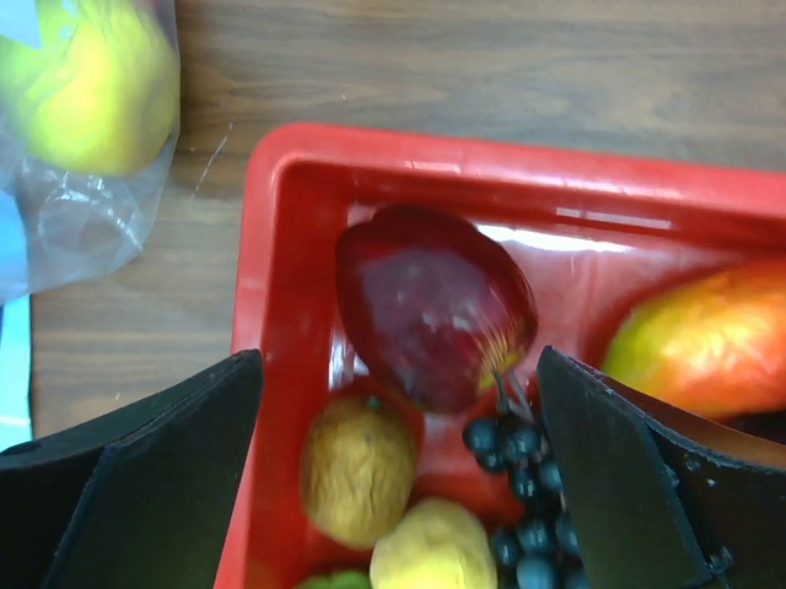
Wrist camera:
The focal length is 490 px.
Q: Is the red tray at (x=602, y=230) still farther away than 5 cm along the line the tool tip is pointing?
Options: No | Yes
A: Yes
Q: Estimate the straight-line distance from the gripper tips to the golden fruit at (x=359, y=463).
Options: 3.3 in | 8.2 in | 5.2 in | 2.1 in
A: 3.3 in
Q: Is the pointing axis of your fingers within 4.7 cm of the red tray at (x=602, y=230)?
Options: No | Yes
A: No
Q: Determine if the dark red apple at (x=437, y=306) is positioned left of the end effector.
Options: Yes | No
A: No
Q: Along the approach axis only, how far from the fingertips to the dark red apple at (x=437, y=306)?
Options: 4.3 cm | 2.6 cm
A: 2.6 cm
